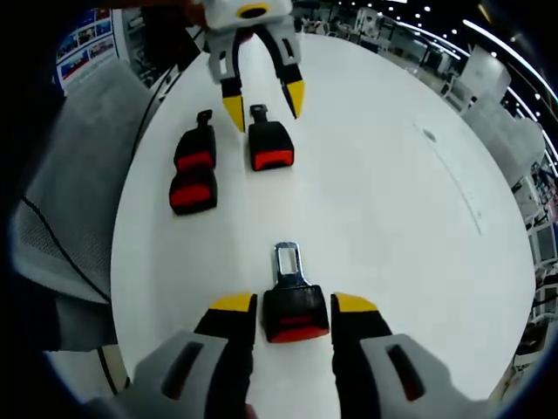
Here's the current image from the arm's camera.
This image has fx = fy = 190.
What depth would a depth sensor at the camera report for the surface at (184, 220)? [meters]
0.180 metres
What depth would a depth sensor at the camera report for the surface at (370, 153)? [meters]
0.248 metres
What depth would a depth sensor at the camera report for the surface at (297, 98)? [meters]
0.180 metres
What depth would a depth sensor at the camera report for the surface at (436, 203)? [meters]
0.216 metres
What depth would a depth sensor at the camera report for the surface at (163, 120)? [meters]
0.267 metres
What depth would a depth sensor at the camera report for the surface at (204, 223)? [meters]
0.181 metres
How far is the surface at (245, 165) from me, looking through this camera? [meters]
0.219 metres
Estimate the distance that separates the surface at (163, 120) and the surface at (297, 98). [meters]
0.269 metres
